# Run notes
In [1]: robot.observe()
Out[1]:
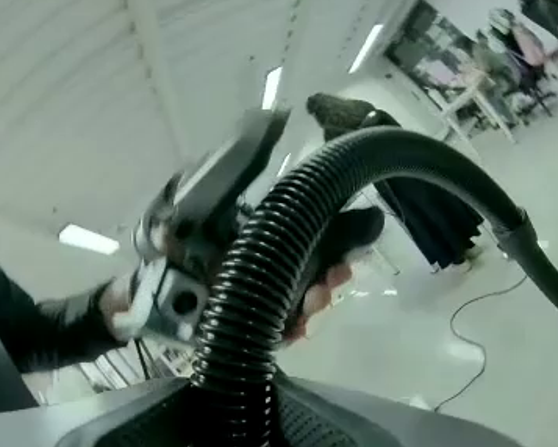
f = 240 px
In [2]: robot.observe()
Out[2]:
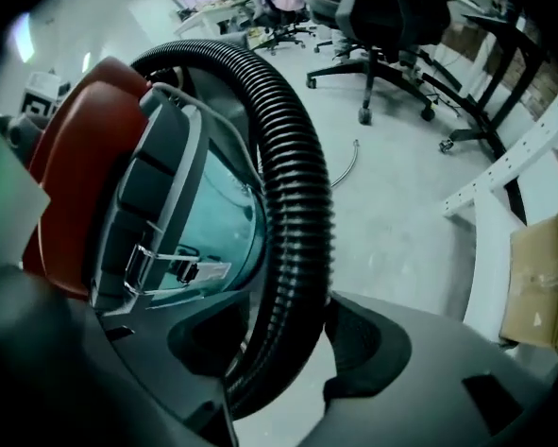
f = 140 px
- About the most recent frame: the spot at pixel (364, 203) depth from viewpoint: 0.38 m.
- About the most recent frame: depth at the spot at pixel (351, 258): 0.35 m.
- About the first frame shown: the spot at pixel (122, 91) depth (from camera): 1.82 m.
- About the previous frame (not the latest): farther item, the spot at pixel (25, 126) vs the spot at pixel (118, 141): The spot at pixel (118, 141).
